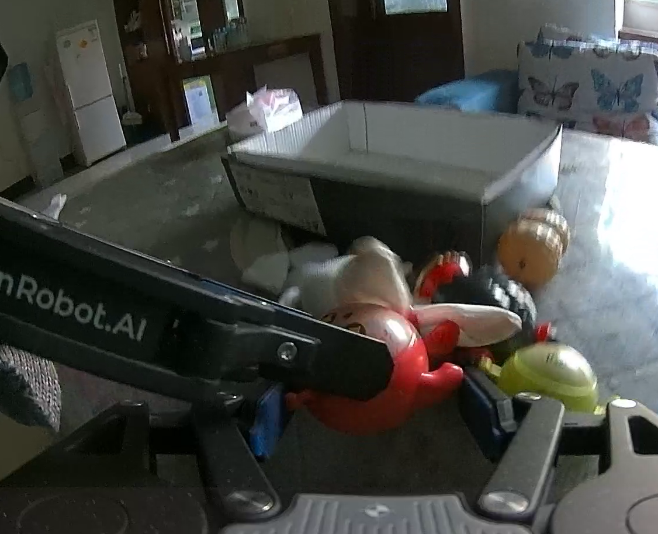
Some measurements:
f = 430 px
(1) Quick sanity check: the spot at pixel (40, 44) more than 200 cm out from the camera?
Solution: Yes.
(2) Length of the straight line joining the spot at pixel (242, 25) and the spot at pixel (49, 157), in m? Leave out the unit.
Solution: 2.786
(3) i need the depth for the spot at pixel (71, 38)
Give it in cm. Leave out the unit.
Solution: 343.9
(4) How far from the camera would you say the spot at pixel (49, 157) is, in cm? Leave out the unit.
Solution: 395.7
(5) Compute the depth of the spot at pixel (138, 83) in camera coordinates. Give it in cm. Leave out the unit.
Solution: 445.4
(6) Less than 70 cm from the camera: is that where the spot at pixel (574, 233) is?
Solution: Yes.
